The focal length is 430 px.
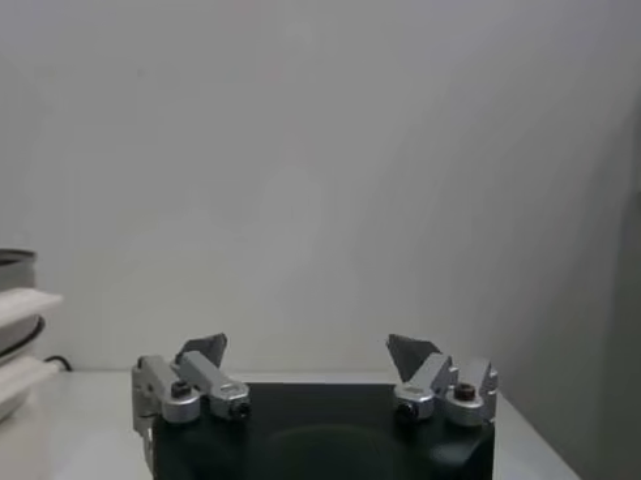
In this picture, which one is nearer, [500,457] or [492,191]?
[500,457]

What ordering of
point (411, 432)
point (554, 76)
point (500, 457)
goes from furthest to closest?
point (554, 76) > point (500, 457) > point (411, 432)

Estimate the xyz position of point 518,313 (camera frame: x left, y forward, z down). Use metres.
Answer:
(-0.293, 0.657, 0.110)

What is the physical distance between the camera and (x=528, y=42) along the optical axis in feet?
2.035

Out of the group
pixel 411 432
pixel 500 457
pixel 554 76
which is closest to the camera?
pixel 411 432

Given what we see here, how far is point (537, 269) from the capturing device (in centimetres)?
65.1

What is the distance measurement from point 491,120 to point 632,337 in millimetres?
384

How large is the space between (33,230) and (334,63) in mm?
532

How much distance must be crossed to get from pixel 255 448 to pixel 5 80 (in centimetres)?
75.1

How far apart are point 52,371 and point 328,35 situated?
542 mm

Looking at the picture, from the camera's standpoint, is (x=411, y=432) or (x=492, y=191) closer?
(x=411, y=432)

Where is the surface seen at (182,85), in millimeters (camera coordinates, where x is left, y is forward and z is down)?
(207, 621, -230)

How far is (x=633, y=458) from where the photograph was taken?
26.90 inches

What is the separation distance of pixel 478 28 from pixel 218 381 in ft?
2.083

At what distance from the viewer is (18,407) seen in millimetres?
358

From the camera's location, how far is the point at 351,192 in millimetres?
637

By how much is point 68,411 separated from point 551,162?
74.9cm

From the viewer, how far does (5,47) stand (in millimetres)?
618

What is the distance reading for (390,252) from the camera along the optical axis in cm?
64.5

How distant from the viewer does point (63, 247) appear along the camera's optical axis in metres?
0.642

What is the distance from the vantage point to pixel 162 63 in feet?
2.029

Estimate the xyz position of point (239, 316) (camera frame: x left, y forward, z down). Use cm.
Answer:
(12.6, 65.2, 11.8)
